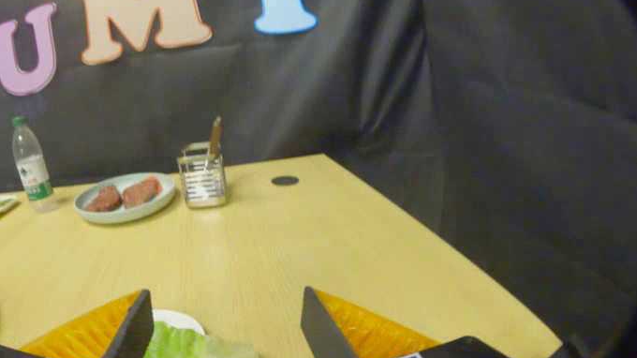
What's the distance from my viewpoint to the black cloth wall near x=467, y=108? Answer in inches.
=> approximately 30.3 inches
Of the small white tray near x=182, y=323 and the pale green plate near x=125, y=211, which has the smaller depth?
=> the small white tray
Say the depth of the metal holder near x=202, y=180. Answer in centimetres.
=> approximately 51.3 centimetres
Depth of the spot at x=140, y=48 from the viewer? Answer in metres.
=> approximately 0.648 metres
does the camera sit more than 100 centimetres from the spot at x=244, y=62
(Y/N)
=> N
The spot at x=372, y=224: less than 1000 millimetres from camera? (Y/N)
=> Y
